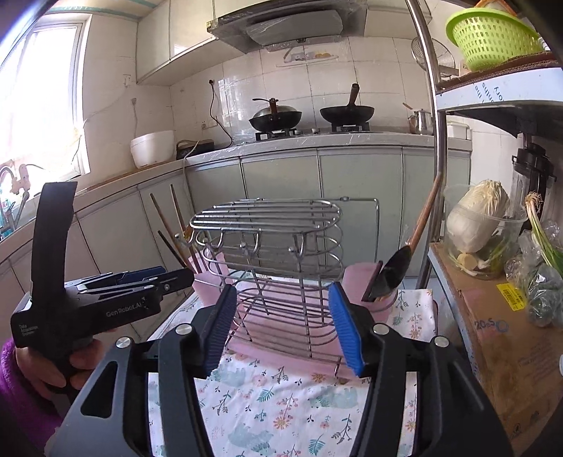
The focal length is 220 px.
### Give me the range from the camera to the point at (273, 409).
0.218 meters.

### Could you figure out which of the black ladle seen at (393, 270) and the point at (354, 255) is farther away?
The point at (354, 255).

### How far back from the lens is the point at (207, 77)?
1.356 meters.

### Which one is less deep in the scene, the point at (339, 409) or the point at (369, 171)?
The point at (339, 409).

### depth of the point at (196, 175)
1.141 meters.

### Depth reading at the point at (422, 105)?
1.046 meters.

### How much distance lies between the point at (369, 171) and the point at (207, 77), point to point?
1.481 meters.

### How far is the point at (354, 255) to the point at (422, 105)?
1.125 meters.

